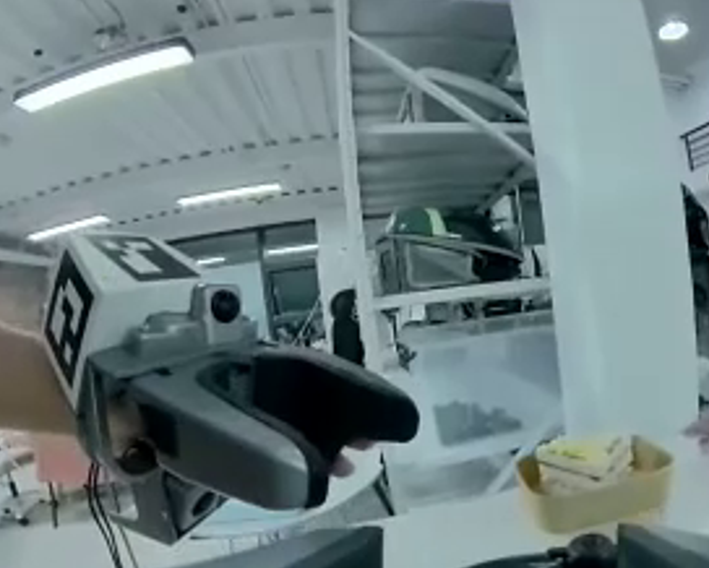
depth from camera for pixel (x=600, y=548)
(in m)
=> 0.165
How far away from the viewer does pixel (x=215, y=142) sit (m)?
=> 4.281
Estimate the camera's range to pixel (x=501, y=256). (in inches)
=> 39.8
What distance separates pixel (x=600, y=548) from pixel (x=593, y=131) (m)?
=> 0.788
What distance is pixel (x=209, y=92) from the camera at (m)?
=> 3.333
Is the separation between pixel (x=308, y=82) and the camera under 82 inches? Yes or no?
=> No.
